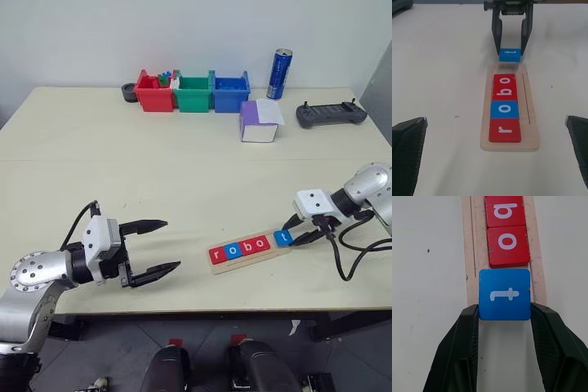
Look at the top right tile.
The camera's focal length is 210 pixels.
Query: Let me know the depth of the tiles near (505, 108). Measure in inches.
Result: The camera is 9.7 in from the tiles near (505, 108).
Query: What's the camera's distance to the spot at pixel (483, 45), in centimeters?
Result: Around 40.3 cm.
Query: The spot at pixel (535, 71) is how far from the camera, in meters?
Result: It's 0.319 m away.
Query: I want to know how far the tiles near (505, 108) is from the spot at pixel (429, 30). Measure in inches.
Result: 13.4 in
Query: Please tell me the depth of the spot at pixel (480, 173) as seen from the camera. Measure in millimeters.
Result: About 188 mm.
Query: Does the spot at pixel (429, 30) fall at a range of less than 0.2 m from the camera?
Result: No
